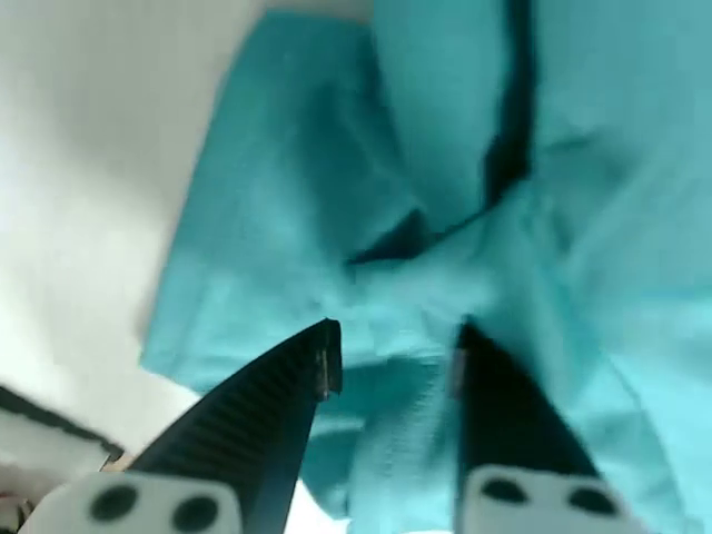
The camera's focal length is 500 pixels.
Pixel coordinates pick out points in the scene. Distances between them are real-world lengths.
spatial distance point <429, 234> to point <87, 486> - 0.080 m
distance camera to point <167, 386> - 0.169 m
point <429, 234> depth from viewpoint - 0.115 m
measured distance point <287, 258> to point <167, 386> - 0.077 m
